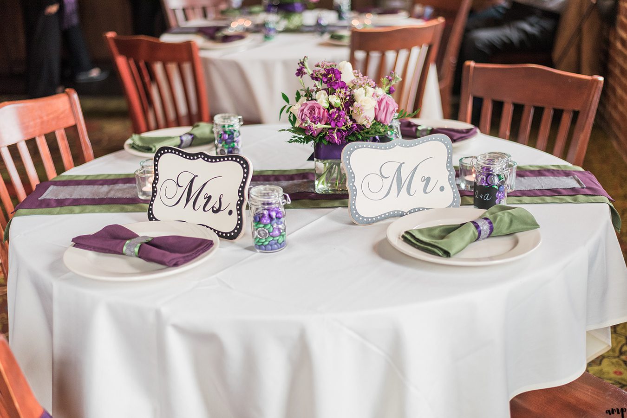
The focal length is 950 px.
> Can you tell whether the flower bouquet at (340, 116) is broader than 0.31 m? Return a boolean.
False
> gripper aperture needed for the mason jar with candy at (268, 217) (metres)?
Somewhere near 0.06 m.
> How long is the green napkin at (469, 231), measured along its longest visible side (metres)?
around 0.23 m
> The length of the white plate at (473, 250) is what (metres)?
I'd put the white plate at (473, 250) at 0.26 m.
